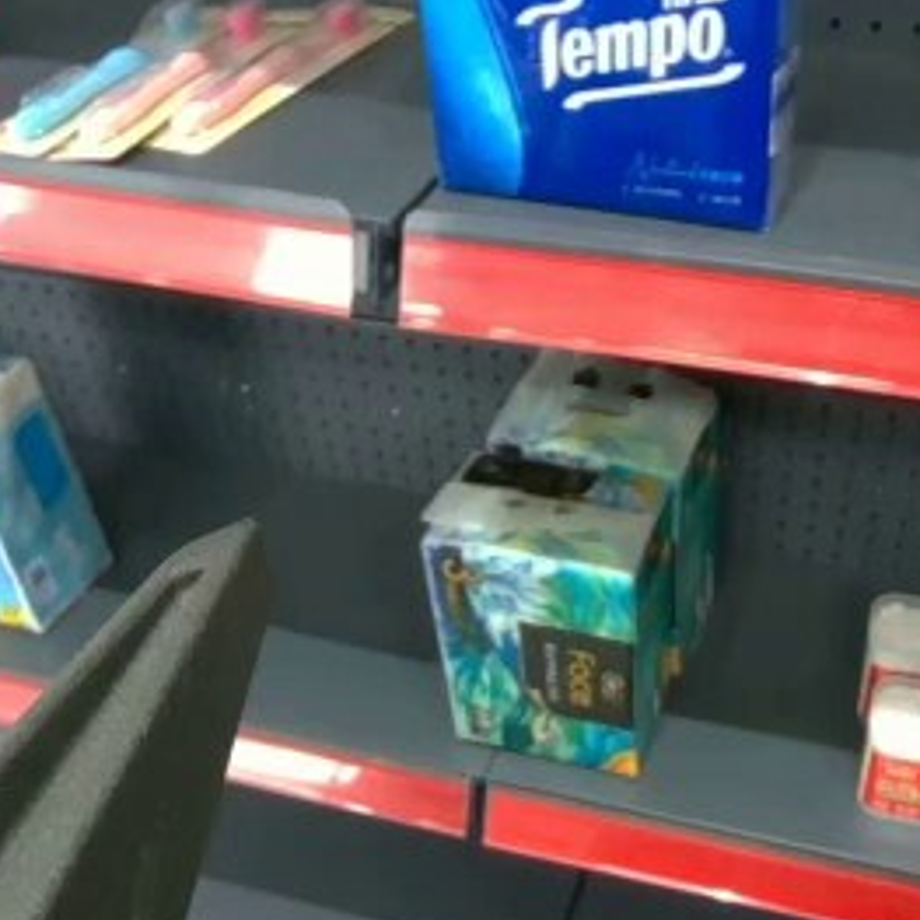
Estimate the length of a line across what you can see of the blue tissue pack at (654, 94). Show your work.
Real size ≈ 15.7 cm
Edge pixels: (432, 94), (792, 94)
Size in pixels = 792 − 432 = 360 px
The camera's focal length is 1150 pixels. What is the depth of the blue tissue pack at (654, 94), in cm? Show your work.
Distance from the camera = focal length × real size / size in pixels = 1150 × 15.7 / 360 = 50.2 cm
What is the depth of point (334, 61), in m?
0.635
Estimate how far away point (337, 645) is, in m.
0.843
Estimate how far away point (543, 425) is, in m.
0.738
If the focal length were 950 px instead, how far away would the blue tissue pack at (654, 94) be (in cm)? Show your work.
Distance from the camera = focal length × real size / size in pixels = 950 × 15.7 / 360 = 41.4 cm
